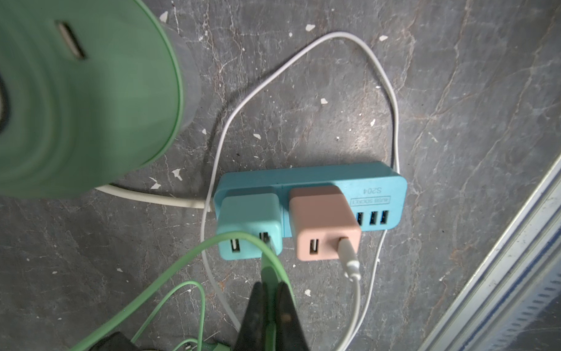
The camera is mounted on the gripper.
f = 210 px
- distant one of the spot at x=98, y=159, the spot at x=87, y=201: the spot at x=87, y=201
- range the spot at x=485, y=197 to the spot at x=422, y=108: 12.3 cm
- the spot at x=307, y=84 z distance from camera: 16.5 cm
